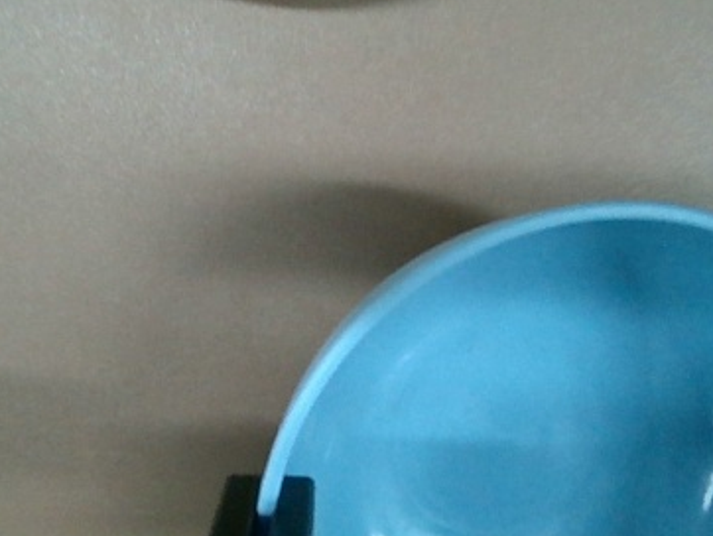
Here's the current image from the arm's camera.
What's the z-distance of the point at (158, 268) from the camera? Answer in millimeters. A rough figure will do. Return JSON.
Answer:
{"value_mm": 204}
what depth is the point at (430, 198) at
Answer in millimeters. A rough figure will do. Return JSON.
Answer:
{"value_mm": 204}
What's the distance between the point at (158, 268) and the point at (664, 408)? Answer in millimeters. A rough figure will do. Return JSON.
Answer:
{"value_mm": 133}
What is the distance between the camera and the point at (664, 408)? Answer in millimeters. A rough figure will do. Return JSON.
Answer:
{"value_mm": 187}
Checking: how far is the point at (371, 310) from the point at (430, 198)? Answer in millimeters. A rough figure will do. Return JSON.
Answer:
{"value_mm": 77}
Estimate the distance that separates the point at (487, 164) and the point at (387, 292). Answer in millimeters. A rough figure will do. Return JSON.
Answer:
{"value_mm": 81}
i need the depth for the point at (371, 310)
Answer in millimeters. A rough figure will do. Return JSON.
Answer:
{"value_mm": 134}
